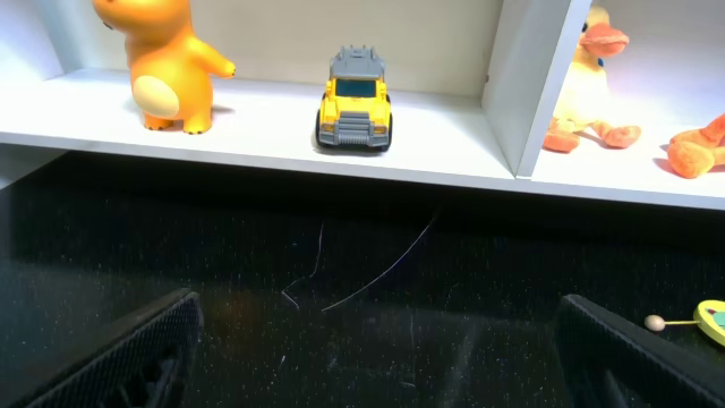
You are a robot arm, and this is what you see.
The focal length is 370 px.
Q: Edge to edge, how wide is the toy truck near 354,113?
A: Close to 5.3 centimetres.
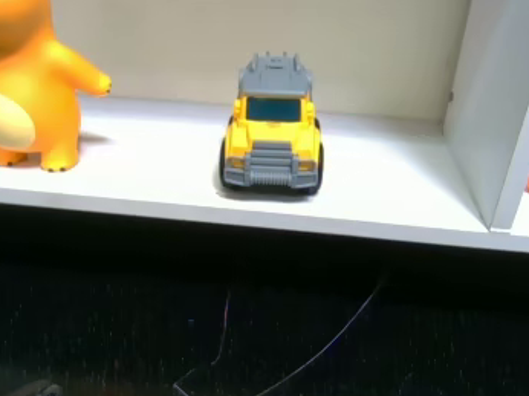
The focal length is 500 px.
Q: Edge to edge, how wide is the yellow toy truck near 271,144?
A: Close to 5.3 centimetres.
